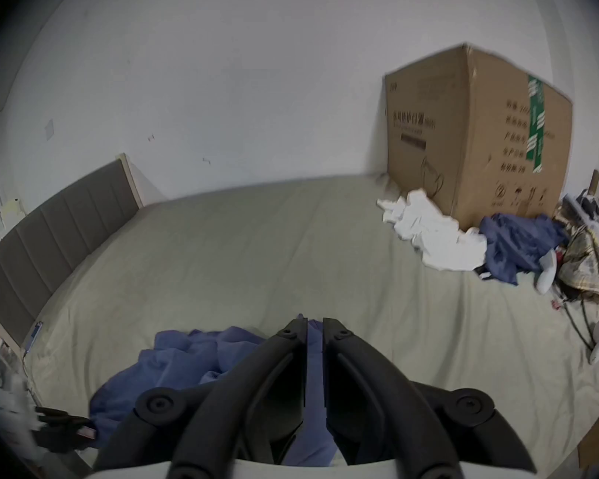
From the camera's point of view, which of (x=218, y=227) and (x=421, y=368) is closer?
(x=421, y=368)

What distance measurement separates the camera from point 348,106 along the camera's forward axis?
81.8cm

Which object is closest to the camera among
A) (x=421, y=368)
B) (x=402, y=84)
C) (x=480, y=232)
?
(x=421, y=368)

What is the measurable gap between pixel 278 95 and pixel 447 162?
76.7cm

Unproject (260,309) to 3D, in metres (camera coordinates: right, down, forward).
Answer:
(-0.072, 0.128, 0.369)

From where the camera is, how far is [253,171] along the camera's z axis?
102.4cm

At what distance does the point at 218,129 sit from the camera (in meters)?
0.91

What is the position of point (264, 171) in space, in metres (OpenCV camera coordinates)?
(-0.181, -0.343, 1.022)

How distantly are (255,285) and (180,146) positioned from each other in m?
0.97

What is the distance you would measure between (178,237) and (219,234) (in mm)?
177

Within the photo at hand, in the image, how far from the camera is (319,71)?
73.4cm

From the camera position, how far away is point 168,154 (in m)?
0.98

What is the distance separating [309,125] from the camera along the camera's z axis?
0.88 meters

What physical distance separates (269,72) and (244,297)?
93.4cm

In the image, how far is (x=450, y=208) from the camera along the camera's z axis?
0.44m

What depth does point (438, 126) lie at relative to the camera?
42.7cm

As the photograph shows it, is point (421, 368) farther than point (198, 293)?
No

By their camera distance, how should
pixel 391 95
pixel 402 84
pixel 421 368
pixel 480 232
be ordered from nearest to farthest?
pixel 421 368, pixel 480 232, pixel 402 84, pixel 391 95

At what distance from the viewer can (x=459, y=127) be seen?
339 mm

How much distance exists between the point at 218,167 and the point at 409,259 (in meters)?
0.99

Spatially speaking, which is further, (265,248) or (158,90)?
(158,90)

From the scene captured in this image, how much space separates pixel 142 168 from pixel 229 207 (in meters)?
0.79

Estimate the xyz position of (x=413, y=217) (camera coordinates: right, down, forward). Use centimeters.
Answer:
(30.2, -5.7, 50.1)
